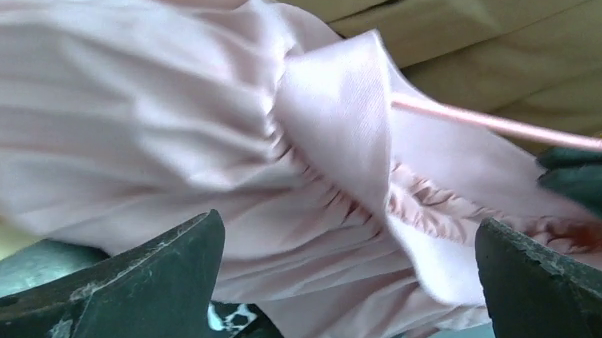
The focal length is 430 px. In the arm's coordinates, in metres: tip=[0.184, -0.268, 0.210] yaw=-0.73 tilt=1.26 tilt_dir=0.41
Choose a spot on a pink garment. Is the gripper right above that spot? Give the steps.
Pink garment: pixel (155, 99)
Where the gripper would land: (98, 232)
Gap right in the picture ≈ -0.040 m (as if seen from straight overhead; perspective puts the point's pixel right of the landing spot)
Gap up in the picture ≈ 0.046 m
Picture right, in the arm's axes = (cos(yaw), sin(yaw)) = (cos(-0.73), sin(-0.73)) = (0.745, -0.667)
Picture up, in the arm's axes = (-sin(yaw), cos(yaw)) = (0.667, 0.745)
Move = gap right × picture right + gap up × picture up = -0.040 × (0.745, -0.667) + 0.046 × (0.667, 0.745) = (0.001, 0.061) m
Goal = tip + move = (0.184, -0.268) + (0.001, 0.061) = (0.185, -0.207) m
Length of the move = √(0.001² + 0.061²) = 0.061 m
Lined up (within 0.02 m)? 0.061 ≥ 0.02, so no
